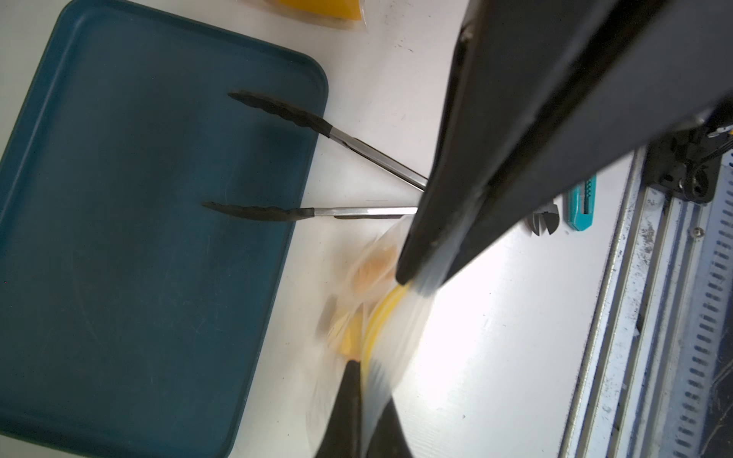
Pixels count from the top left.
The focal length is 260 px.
Prompt: How far does the hand need to go straight ahead to be even with the blue tray at (138,280) (mm)? Roughly is fine.
Response: 128

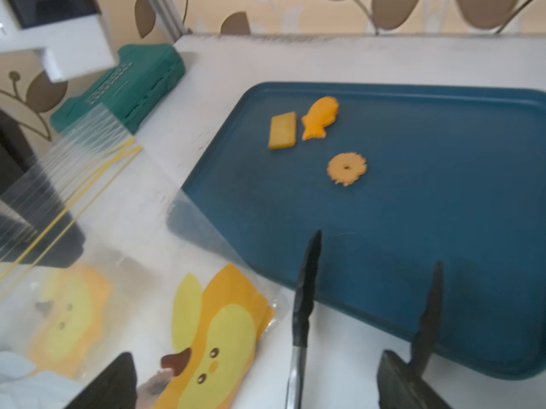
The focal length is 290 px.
Prompt: How far does the hand need to go straight ahead to be even with the blue tray at (459,195) (mm)? Roughly is fine.
Response: 181

